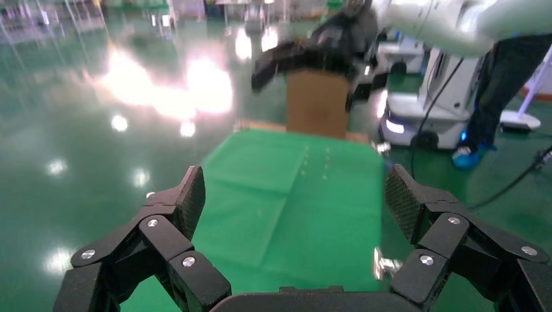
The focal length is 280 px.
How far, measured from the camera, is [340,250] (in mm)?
684

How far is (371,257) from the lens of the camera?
0.669m

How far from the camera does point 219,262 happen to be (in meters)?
0.626

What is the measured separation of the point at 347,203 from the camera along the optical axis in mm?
825

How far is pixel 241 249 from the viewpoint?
658 mm

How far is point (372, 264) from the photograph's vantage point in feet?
2.140
